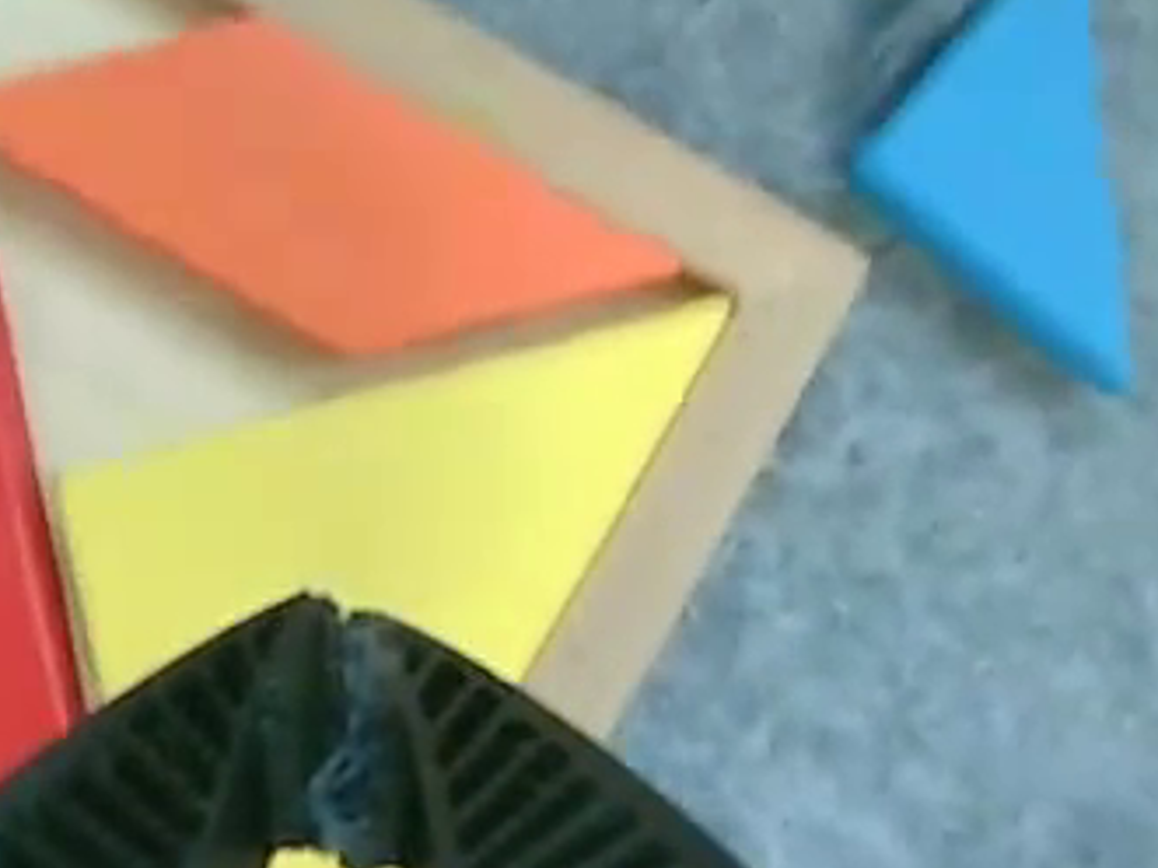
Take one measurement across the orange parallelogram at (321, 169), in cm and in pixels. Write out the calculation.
True size ≈ 2.9 cm
Edge pixels: (245, 305), (371, 83)
Apparent size = √((371 − 245)² + (305 − 83)²) = 255 px
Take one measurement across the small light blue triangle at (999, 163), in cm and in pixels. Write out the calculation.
True size ≈ 2.7 cm
Edge pixels: (851, 181), (1102, 151)
Apparent size = √((1102 − 851)² + (181 − 151)²) = 253 px
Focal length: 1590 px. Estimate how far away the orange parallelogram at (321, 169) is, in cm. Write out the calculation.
Depth = focal length × true size ÷ apparent size = 1590 × 2.9 ÷ 255 = 18.1 cm
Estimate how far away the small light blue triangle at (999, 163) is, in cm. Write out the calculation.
Depth = focal length × true size ÷ apparent size = 1590 × 2.7 ÷ 253 = 17.0 cm
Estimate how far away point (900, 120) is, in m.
0.176
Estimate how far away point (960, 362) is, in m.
0.179
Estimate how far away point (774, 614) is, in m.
0.176
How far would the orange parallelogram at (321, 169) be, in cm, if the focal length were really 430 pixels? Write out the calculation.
Depth = focal length × true size ÷ apparent size = 430 × 2.9 ÷ 255 = 4.9 cm
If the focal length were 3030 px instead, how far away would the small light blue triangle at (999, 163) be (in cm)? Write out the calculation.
Depth = focal length × true size ÷ apparent size = 3030 × 2.7 ÷ 253 = 32.3 cm
